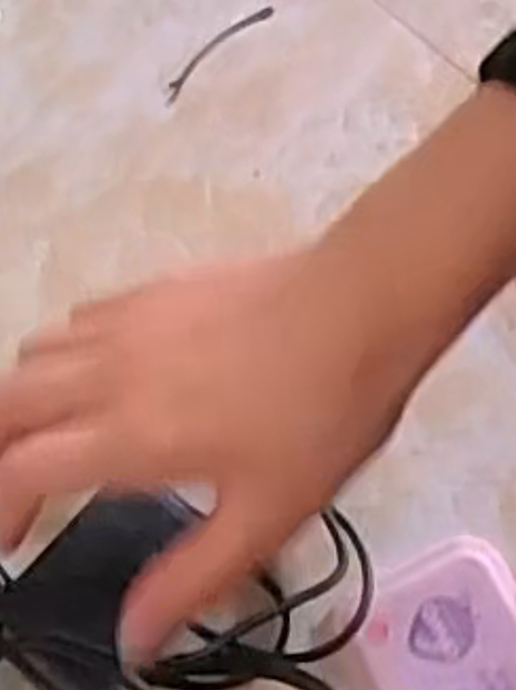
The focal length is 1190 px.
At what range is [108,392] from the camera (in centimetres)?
32.4

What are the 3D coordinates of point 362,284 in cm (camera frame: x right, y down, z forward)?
(2.6, -1.5, 30.3)

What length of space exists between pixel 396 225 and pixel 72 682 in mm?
175

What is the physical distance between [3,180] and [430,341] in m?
0.218

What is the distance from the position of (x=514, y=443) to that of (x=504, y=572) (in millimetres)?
45

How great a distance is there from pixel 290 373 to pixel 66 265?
171mm

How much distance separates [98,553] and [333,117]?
0.200m

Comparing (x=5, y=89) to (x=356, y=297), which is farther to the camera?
(x=5, y=89)

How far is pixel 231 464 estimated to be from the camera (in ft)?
1.022

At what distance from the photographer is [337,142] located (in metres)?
0.474

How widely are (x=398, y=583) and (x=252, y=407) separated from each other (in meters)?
0.129

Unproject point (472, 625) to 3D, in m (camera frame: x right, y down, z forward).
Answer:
(0.070, 0.091, 0.410)

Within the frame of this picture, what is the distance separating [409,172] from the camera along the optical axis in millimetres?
320

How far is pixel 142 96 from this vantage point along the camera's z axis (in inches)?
18.72

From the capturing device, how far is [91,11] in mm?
484

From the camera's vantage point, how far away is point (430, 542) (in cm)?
42.0

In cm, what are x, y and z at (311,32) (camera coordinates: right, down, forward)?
(2.3, -12.9, 48.3)

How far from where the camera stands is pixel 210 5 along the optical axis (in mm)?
483

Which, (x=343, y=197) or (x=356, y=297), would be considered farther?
(x=343, y=197)

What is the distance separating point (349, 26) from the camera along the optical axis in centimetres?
48.5
